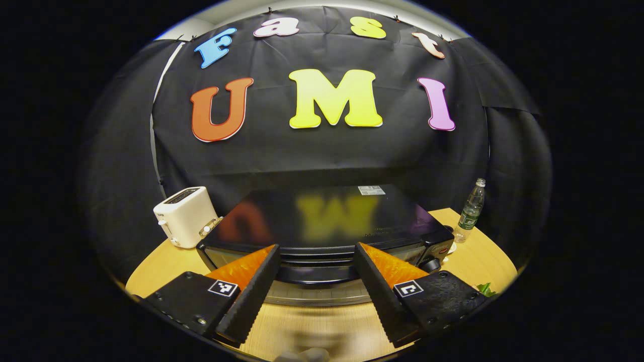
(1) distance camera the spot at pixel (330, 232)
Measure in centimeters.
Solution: 17 centimeters
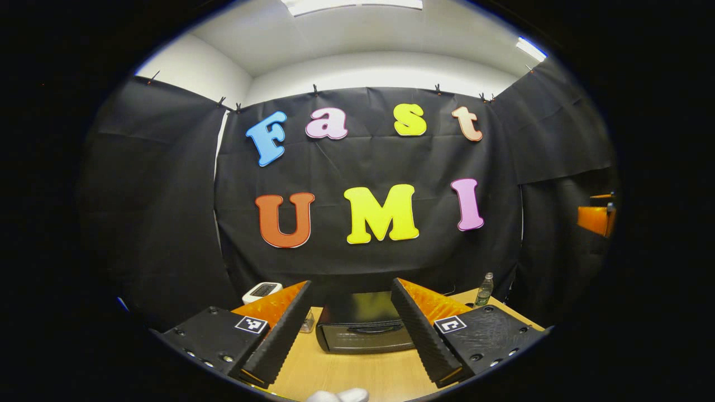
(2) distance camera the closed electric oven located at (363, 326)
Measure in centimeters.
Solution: 32 centimeters
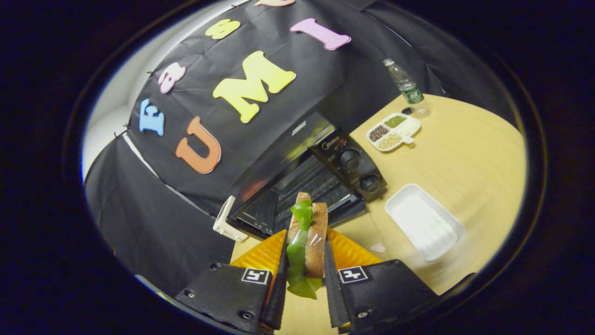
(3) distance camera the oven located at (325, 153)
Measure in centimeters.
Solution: 24 centimeters
